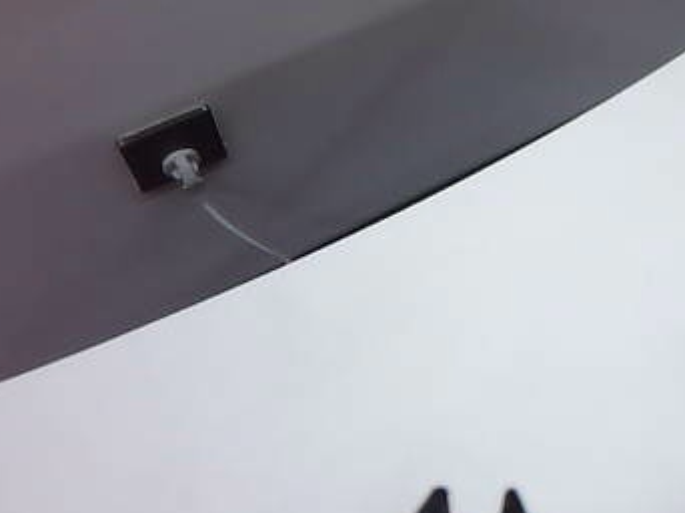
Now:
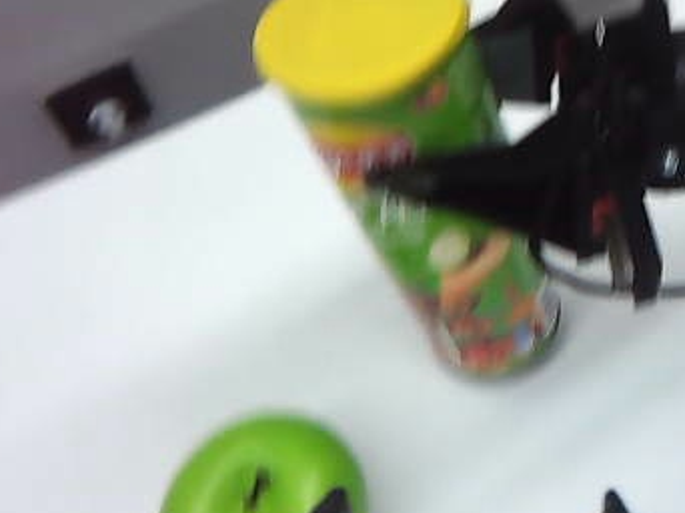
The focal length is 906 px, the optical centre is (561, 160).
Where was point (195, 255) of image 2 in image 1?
[303, 423]
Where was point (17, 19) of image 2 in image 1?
[102, 69]
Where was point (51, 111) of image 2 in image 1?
[125, 158]
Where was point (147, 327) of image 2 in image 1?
[250, 510]
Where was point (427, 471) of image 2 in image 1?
out of view
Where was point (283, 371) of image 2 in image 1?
out of view
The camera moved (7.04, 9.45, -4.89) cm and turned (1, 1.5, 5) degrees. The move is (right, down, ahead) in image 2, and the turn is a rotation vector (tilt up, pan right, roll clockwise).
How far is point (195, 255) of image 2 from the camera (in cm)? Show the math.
Same point in image 1: (303, 423)
Lens distortion: small
Without the rotation = (303, 423) rotated by (-1, -1.5, -5) degrees = (301, 465)
Parallax in y = 465 - 255 = 210 px
Pixels from centre = 465 - 160 = 305 px
Depth = (focal length * move down - pixels from centre * move ahead) / parallax = (906 * 9.45 - 305 * (-4.89)) / 210 = (8561.7 - (-1491.45)) / 210 = 10053.15 / 210 = 47.9 cm
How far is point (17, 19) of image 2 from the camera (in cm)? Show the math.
Same point in image 1: (102, 69)
Lens distortion: small
Without the rotation = (102, 69) rotated by (-1, -1.5, -5) degrees = (67, 126)
Parallax in y = 126 - 19 = 107 px
Pixels from centre = 126 - 160 = -34 px
Depth = (focal length * move down - pixels from centre * move ahead) / parallax = (906 * 9.45 - (-34) * (-4.89)) / 107 = (8561.7 - 166.26) / 107 = 8395.44 / 107 = 78.5 cm
